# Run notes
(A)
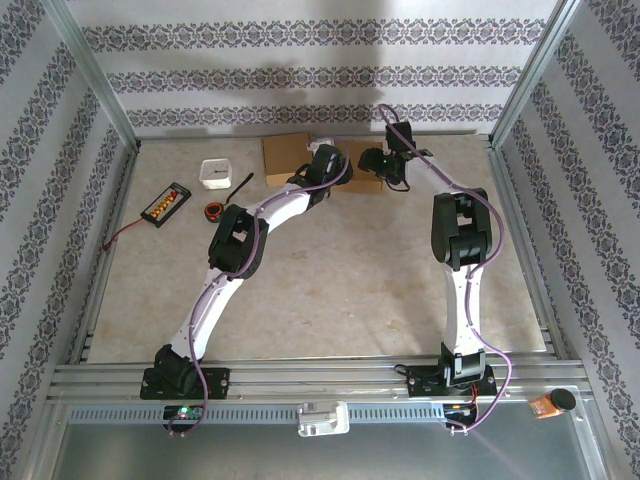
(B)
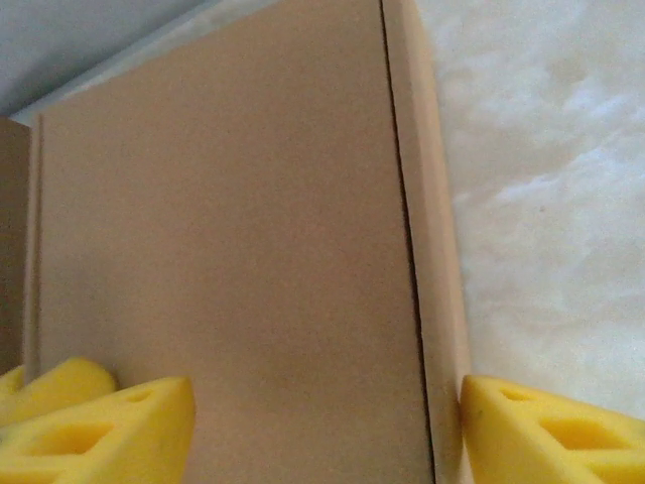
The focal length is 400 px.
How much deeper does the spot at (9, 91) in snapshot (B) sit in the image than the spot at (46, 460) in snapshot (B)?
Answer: 20.9 centimetres
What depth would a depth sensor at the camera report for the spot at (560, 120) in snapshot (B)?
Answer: 12.5 centimetres
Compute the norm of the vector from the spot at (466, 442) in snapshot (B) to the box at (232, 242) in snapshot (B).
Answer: 7.7 centimetres
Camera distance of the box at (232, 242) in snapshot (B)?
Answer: 11.1 centimetres
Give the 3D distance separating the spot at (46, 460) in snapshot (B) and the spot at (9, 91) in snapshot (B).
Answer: 30.4 centimetres
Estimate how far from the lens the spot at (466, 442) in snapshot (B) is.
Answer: 9.1 centimetres
